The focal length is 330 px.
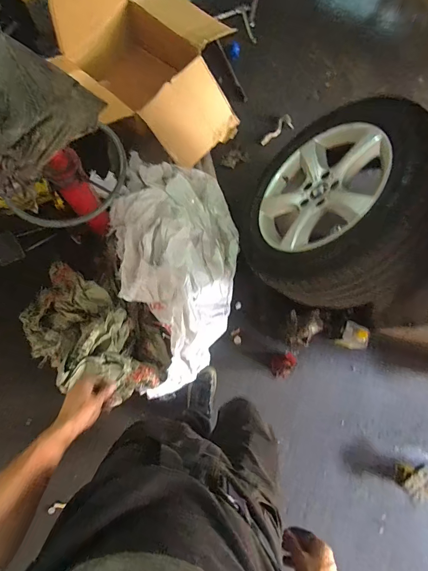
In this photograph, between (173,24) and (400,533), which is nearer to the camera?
(400,533)

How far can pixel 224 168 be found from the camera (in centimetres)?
162.8

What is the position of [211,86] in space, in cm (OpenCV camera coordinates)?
(-1.4, -96.2, 154.2)

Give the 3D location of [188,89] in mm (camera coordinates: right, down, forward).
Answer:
(-122, -931, 1508)

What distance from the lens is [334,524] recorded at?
1.342 meters

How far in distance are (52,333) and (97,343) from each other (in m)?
0.228

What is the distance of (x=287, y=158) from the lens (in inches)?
52.37

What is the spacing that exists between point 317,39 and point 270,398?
6.513 feet

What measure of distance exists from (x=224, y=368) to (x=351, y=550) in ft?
2.761

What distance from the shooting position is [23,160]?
0.663 metres

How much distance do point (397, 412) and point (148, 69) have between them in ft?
6.510

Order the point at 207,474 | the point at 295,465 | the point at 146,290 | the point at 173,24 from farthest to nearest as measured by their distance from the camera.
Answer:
the point at 173,24 > the point at 295,465 > the point at 146,290 > the point at 207,474

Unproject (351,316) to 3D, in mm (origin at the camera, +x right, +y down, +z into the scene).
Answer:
(540, 122, 1330)

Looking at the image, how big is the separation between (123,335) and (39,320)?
0.372 metres

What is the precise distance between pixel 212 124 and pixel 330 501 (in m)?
1.738

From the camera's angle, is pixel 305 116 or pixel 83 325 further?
pixel 305 116

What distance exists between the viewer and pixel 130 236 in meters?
1.273

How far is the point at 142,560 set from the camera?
296mm

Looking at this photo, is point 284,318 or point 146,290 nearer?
point 146,290

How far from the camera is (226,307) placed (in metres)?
1.358

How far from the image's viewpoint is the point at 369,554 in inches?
53.93

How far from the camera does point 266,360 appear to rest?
4.705 feet

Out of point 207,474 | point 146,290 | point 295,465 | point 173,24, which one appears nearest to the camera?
point 207,474
